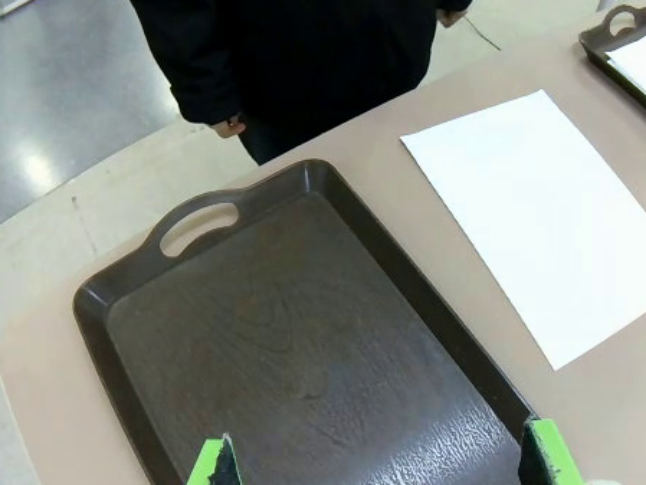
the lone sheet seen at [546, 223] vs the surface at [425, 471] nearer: the surface at [425, 471]
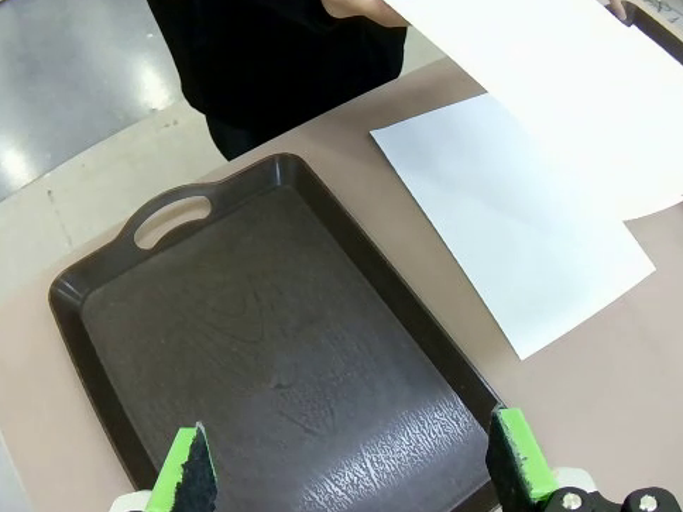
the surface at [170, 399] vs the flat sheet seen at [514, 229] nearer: the surface at [170, 399]
